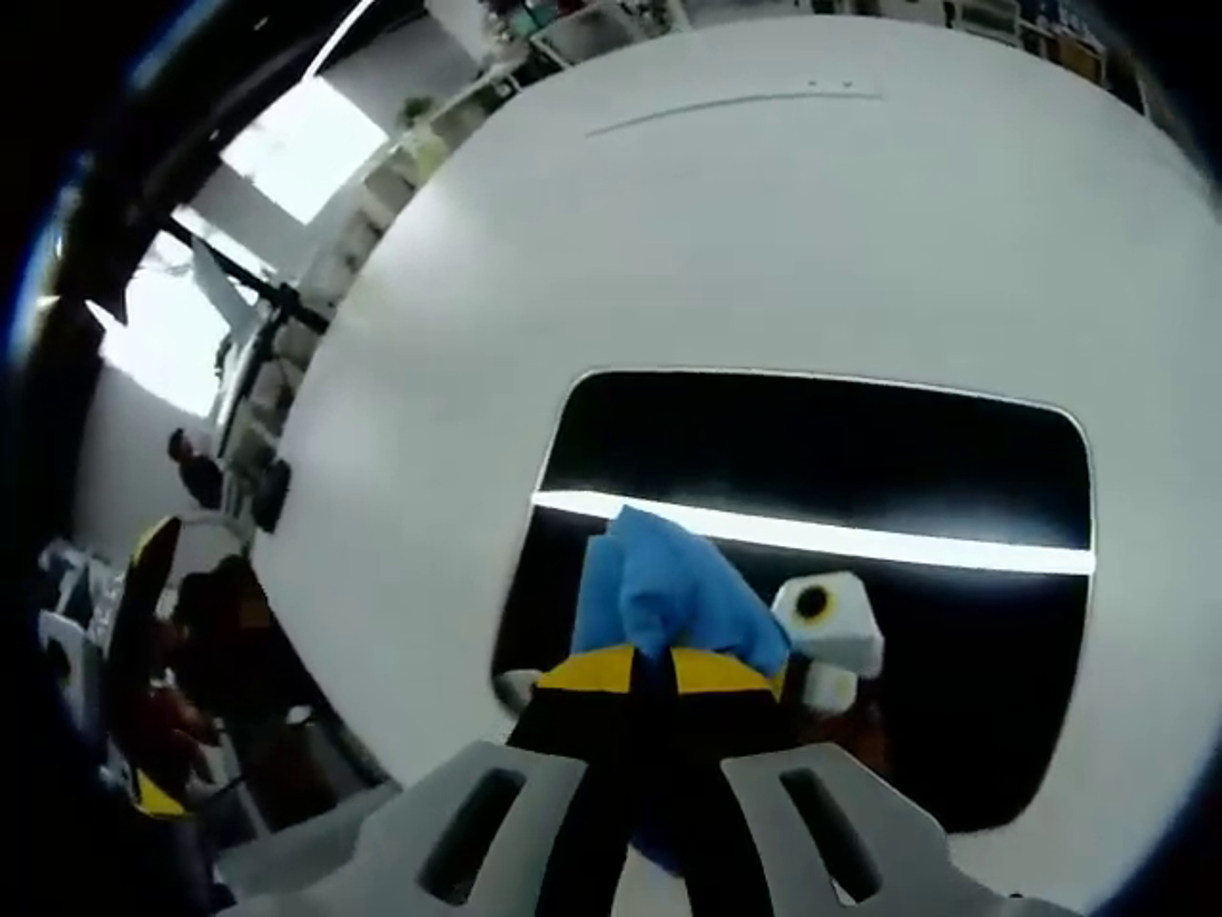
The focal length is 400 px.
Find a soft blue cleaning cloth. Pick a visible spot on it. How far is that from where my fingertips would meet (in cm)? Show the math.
Where the fingertips would meet: at (665, 632), depth ≈ 12.8 cm
Soft blue cleaning cloth: at (659, 591), depth ≈ 11.2 cm
Ahead = object depth − fingertip depth = 11.2 − 12.8 = -1.6 cm
Right of the fingertips ≈ -0.3 cm
Down from the fingertips ≈ -2.0 cm
Distance = √(ahead² + right² + down²) = √((-1.6)² + (-0.3)² + (-2.0)²) = 2.6 cm
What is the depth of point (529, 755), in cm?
6.0
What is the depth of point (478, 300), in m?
0.27
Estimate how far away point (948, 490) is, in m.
0.11
